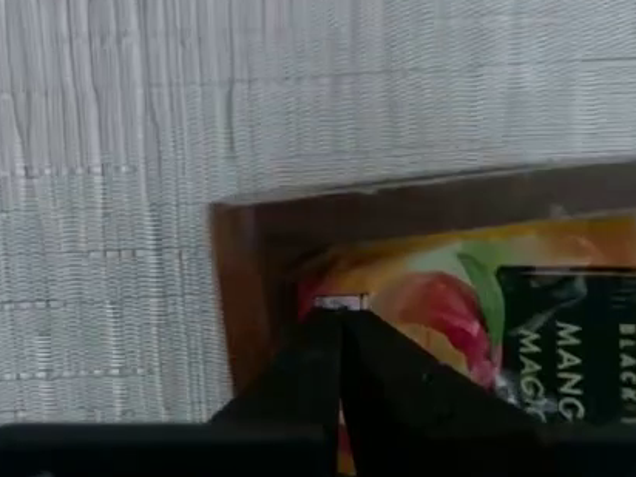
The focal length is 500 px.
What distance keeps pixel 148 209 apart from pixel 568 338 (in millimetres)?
101

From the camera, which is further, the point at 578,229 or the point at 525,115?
the point at 525,115

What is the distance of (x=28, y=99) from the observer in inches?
4.81

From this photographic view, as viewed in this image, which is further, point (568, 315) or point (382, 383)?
point (568, 315)

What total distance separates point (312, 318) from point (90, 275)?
6.7 cm

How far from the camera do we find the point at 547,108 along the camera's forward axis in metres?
0.133

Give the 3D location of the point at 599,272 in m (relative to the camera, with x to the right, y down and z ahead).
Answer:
(0.056, 0.007, 0.103)

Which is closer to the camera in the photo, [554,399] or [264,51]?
[554,399]

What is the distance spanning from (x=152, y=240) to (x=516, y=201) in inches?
3.42

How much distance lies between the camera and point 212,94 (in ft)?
0.413

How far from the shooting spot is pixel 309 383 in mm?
69

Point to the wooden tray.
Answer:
(240, 309)

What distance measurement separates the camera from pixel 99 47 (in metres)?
0.122

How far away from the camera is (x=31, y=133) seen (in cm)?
12.3

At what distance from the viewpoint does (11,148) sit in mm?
123

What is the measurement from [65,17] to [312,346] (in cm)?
10.3

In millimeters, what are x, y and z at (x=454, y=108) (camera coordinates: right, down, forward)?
(35, -33, 131)

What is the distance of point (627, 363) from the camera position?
10.4 centimetres
